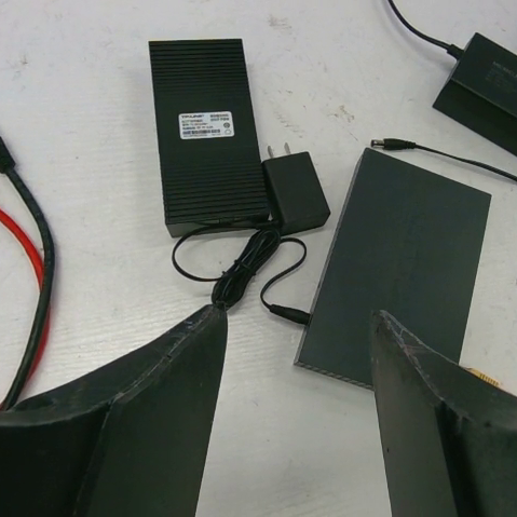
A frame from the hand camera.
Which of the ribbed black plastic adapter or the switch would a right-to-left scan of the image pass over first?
the switch
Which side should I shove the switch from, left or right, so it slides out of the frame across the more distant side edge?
right
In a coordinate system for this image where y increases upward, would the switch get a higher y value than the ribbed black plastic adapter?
no
